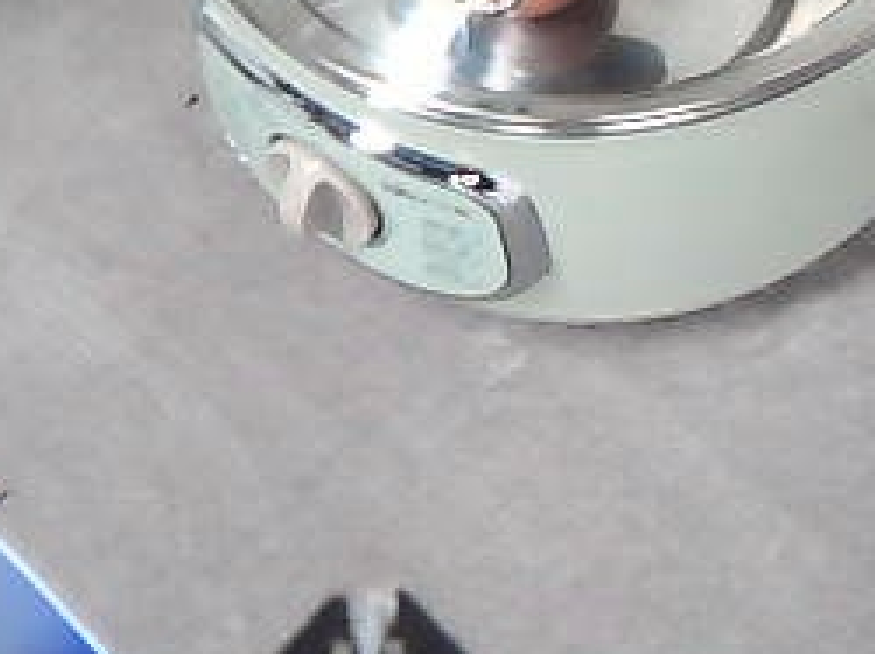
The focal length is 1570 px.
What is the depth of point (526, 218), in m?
0.42
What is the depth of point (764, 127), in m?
0.39
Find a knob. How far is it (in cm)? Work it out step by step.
Position in the image: (316, 197)
Endpoints: (267, 152), (361, 246)
Apparent size = √((361 - 267)² + (246 - 152)²) = 133 px
True size ≈ 3.8 cm
Distance = focal length × true size / apparent size = 1570 × 3.8 / 133 = 44.9 cm
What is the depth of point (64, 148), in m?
0.56
